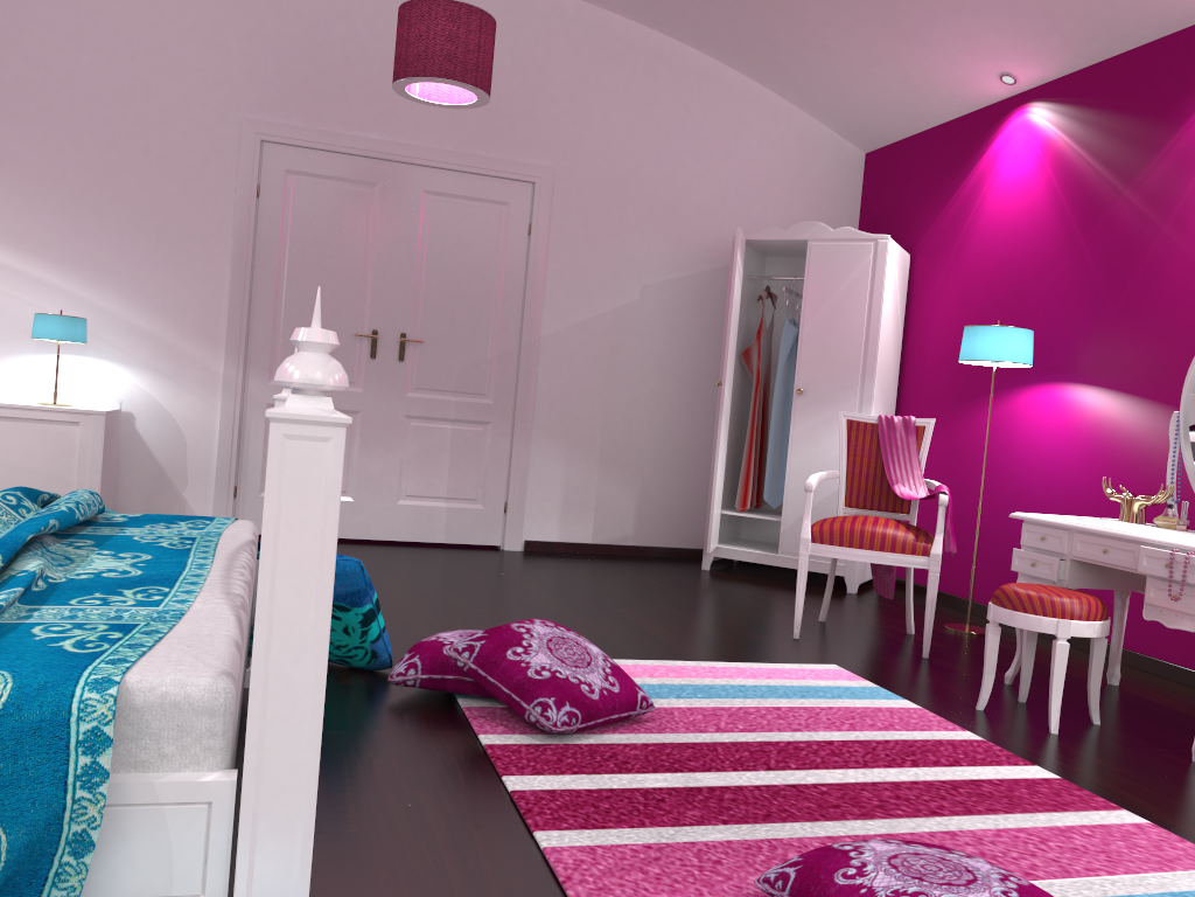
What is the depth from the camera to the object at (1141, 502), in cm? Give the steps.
Edges: (1102, 484), (1173, 493)
Physical size parallel to the image plane ≈ 24.7 cm
Size in the image = sqrt((1173 - 1102)^2 + (493 - 484)^2) = 72 px
Focal length ≈ 1030 px
Depth = focal length * physical size / size in the image = 1030 * 24.7 / 72 = 353.3 cm
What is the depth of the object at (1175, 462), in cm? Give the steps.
Edges: (1178, 410), (1173, 503)
Physical size parallel to the image plane ≈ 31.8 cm
Size in the image = sqrt((1178 - 1173)^2 + (503 - 410)^2) = 93 px
Depth = focal length * physical size / size in the image = 1030 * 31.8 / 93 = 352.2 cm
